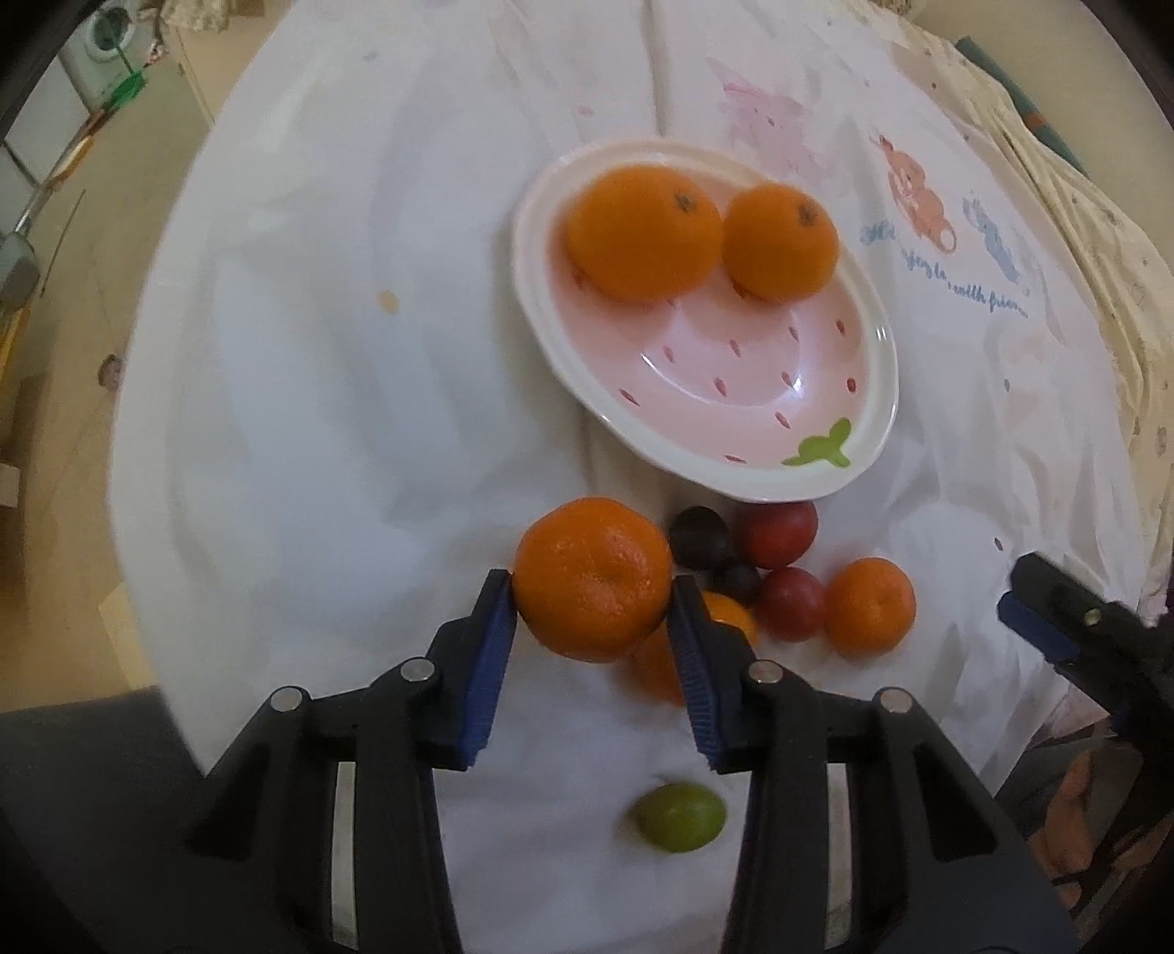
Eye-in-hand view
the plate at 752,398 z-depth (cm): 19.6
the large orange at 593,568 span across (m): 0.039
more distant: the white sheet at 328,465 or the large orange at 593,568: white sheet
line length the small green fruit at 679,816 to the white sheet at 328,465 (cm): 17.0
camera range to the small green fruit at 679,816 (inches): 4.8
